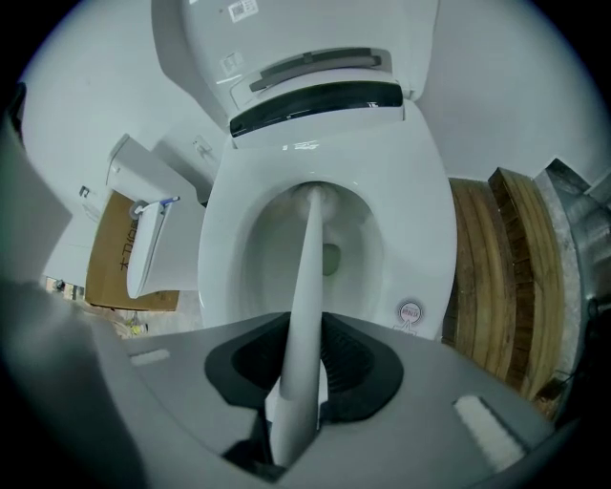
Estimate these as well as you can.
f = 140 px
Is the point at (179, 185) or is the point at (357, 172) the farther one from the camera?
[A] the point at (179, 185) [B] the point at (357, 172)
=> A
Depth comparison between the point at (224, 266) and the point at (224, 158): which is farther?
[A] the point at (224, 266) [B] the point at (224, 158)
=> B
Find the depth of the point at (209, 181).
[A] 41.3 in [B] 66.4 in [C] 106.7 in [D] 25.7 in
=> D
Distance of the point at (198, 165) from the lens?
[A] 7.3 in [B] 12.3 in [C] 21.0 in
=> C
